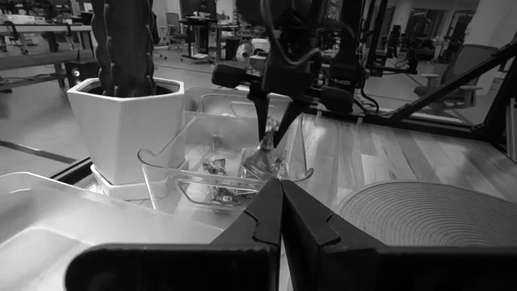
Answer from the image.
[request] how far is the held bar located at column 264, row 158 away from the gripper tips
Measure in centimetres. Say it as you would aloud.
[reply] twenty-four centimetres
